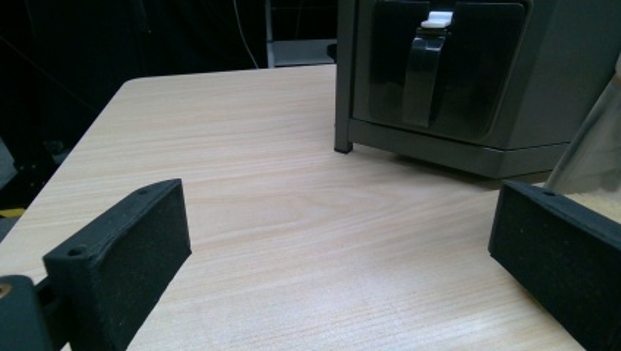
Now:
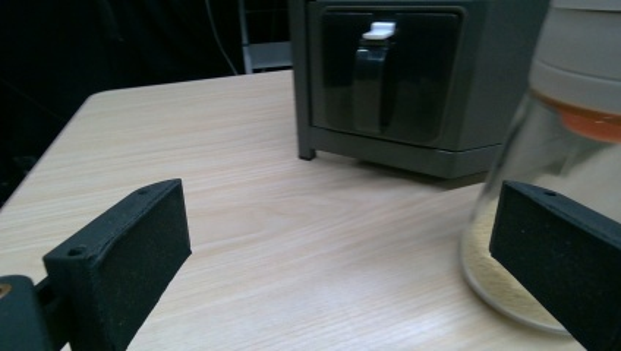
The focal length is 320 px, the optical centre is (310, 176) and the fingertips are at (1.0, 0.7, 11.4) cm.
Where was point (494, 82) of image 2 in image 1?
[555, 78]
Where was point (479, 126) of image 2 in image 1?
[533, 124]
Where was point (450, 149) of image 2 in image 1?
[499, 148]
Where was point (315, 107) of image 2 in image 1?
[357, 99]
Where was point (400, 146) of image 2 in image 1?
[445, 143]
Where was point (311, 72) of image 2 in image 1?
[356, 63]
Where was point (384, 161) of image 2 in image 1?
[425, 157]
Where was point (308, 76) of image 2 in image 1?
[352, 67]
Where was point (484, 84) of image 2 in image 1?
[543, 79]
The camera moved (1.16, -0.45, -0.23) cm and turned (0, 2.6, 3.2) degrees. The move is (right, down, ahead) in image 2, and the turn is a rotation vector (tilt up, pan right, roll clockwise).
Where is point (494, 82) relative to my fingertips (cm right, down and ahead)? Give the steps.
Match in image 1: (555, 78)
Lens distortion: small
Without the rotation = (555, 78) rotated by (0, -2.6, -3.2) degrees = (527, 68)
Parallax in x = 527 − 494 = 33 px
Pixels from centre = 527 − 310 = 217 px
Depth = (focal length × move right − pixels from centre × move ahead) ÷ parallax = (320 × 1.16 − 217 × (-0.23)) ÷ 33 = (371.2 − (-49.91)) ÷ 33 = 421.11 ÷ 33 = 12.8 cm
Right of the camera = (x − centre x) × depth ÷ focal length = (494 − 310) × 12.8 ÷ 320 = 7.4 cm
Down from the camera = (y − centre y) × depth ÷ focal length = (82 − 176) × 12.8 ÷ 320 = -3.8 cm
Offset = (right, down, depth) − fingertips = (7.4, -3.8, 12.8) − (1.0, 0.7, 11.4) = (6.4, -4.5, 1.4) cm
Would the fingertips close on that exact spot? no
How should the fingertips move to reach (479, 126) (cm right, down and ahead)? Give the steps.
Match in image 1: (533, 124)
Lens distortion: small
Without the rotation = (533, 124) rotated by (0, -2.6, -3.2) degrees = (509, 114)
Parallax in x = 509 − 479 = 30 px
Pixels from centre = 509 − 310 = 199 px
Depth = (focal length × move right − pixels from centre × move ahead) ÷ parallax = (320 × 1.16 − 199 × (-0.23)) ÷ 30 = (371.2 − (-45.77)) ÷ 30 = 416.97 ÷ 30 = 13.9 cm
Right of the camera = (x − centre x) × depth ÷ focal length = (479 − 310) × 13.9 ÷ 320 = 7.3 cm
Down from the camera = (y − centre y) × depth ÷ focal length = (126 − 176) × 13.9 ÷ 320 = -2.2 cm
Offset = (right, down, depth) − fingertips = (7.3, -2.2, 13.9) − (1.0, 0.7, 11.4) = (6.3, -2.9, 2.5) cm
Would the fingertips close on that exact spot? no
